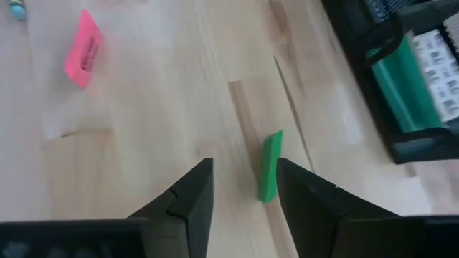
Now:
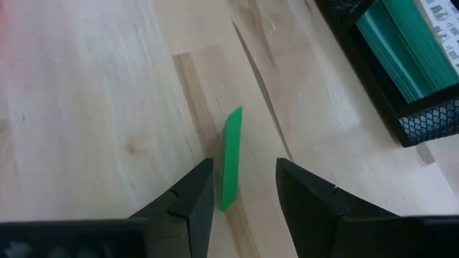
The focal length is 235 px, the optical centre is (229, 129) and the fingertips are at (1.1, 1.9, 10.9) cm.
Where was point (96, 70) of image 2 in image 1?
[172, 91]
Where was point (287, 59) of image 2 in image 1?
[314, 89]
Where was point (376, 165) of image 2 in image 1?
[373, 175]
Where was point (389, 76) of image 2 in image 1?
[392, 111]
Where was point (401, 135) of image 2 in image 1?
[395, 155]
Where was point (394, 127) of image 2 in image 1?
[390, 148]
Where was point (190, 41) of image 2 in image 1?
[241, 70]
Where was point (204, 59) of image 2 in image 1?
[251, 87]
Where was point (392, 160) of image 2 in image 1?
[386, 172]
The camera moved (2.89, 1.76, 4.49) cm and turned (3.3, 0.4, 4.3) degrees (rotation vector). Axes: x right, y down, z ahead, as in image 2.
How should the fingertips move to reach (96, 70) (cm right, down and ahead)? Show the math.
Match in image 1: (172, 91)
Lens distortion: small
With the camera's turn undone = (172, 91) rotated by (-3.3, -0.4, -4.3) degrees = (169, 109)
Parallax in x = 169 − 96 = 73 px
Pixels from centre = 169 − 229 = -60 px
Depth = (focal length × move right − pixels from centre × move ahead) / parallax = (235 × 2.89 − (-60) × 4.49) / 73 = (679.15 − (-269.4)) / 73 = 948.55 / 73 = 13.0 cm
Right of the camera = (x − centre x) × depth / focal length = (96 − 229) × 13.0 / 235 = -7.4 cm
Down from the camera = (y − centre y) × depth / focal length = (70 − 129) × 13.0 / 235 = -3.3 cm
From the fingertips = (right, down, depth) − fingertips = (-7.4, -3.3, 13.0) − (1.1, 1.9, 10.9) = (-8.5, -5.2, 2.1) cm
Between the fingers? no
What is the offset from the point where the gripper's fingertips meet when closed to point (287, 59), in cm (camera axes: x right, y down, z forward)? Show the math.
Match in image 1: (314, 89)
Lens distortion: small
With the camera's turn undone = (314, 89) rotated by (-3.3, -0.4, -4.3) degrees = (309, 97)
Parallax in y = 97 − 59 = 38 px
Pixels from centre = 97 − 129 = -32 px
Depth = (focal length × move down − pixels from centre × move ahead) / parallax = (235 × 1.76 − (-32) × 4.49) / 38 = (413.6 − (-143.68)) / 38 = 557.28 / 38 = 14.7 cm
Right of the camera = (x − centre x) × depth / focal length = (287 − 229) × 14.7 / 235 = 3.6 cm
Down from the camera = (y − centre y) × depth / focal length = (59 − 129) × 14.7 / 235 = -4.4 cm
From the fingertips = (right, down, depth) − fingertips = (3.6, -4.4, 14.7) − (1.1, 1.9, 10.9) = (2.5, -6.3, 3.8) cm
Between the fingers? no
